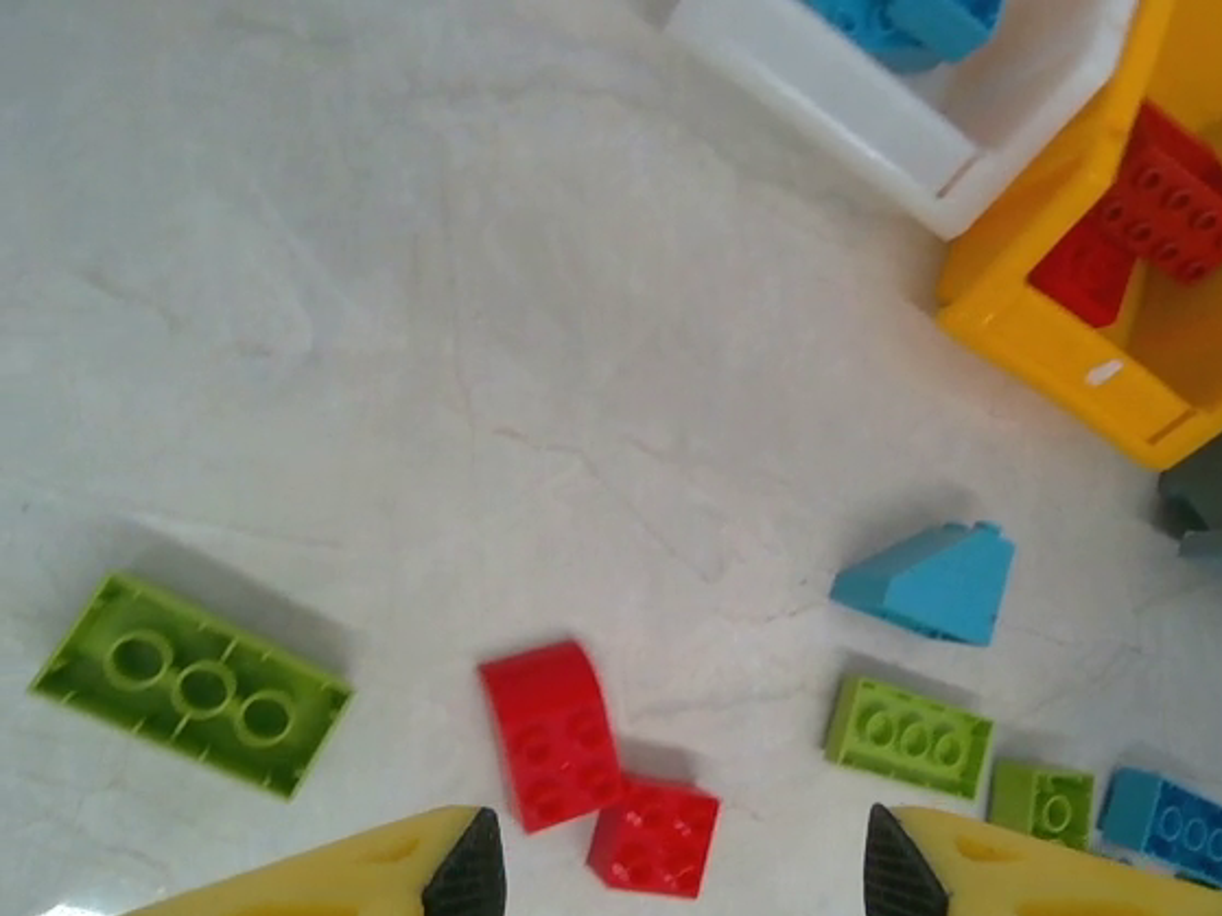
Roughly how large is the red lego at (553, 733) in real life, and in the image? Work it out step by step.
Real size ~ 4.8 cm
Edge pixels: (532, 653), (576, 815)
Apparent size = sqrt((576 - 532)**2 + (815 - 653)**2) = 168 px
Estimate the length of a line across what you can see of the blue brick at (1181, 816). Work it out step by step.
Real size ~ 3.0 cm
Edge pixels: (1163, 861), (1192, 792)
Apparent size = sqrt((1192 - 1163)**2 + (861 - 792)**2) = 75 px
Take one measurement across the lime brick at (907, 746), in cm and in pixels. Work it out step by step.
Real size ~ 3.1 cm
Edge pixels: (898, 780), (921, 696)
Apparent size = sqrt((921 - 898)**2 + (780 - 696)**2) = 87 px
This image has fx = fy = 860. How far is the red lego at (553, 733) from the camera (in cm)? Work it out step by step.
Depth = focal length * real size / apparent size = 860 * 4.8 / 168 = 24.6 cm
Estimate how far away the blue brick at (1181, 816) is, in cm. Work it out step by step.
Depth = focal length * real size / apparent size = 860 * 3.0 / 75 = 34.4 cm
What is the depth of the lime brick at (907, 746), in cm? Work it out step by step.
Depth = focal length * real size / apparent size = 860 * 3.1 / 87 = 30.6 cm
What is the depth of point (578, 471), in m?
0.27
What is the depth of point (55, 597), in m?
0.21
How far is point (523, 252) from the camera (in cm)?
26.3
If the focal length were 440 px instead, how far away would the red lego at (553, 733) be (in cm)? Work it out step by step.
Depth = focal length * real size / apparent size = 440 * 4.8 / 168 = 12.6 cm
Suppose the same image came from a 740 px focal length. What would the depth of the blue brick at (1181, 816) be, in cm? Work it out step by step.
Depth = focal length * real size / apparent size = 740 * 3.0 / 75 = 29.6 cm
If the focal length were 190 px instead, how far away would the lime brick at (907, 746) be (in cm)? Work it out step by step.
Depth = focal length * real size / apparent size = 190 * 3.1 / 87 = 6.8 cm
